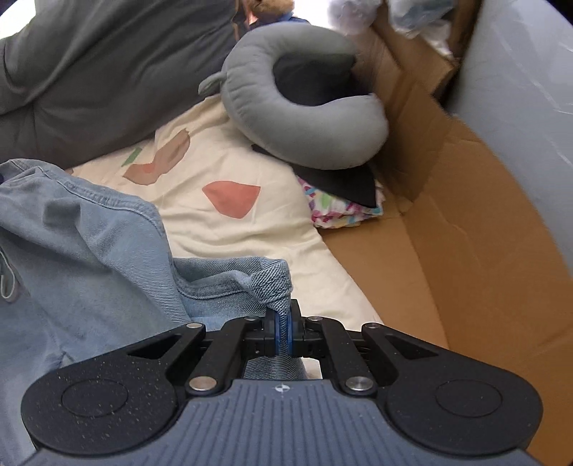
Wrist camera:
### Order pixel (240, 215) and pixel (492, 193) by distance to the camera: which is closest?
Pixel (492, 193).

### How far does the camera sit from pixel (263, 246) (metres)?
Approximately 0.35m.

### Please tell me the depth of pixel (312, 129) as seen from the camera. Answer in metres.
Approximately 0.33m.

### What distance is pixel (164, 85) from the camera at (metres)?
Approximately 0.36m.

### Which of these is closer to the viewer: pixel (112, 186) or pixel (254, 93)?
Pixel (254, 93).

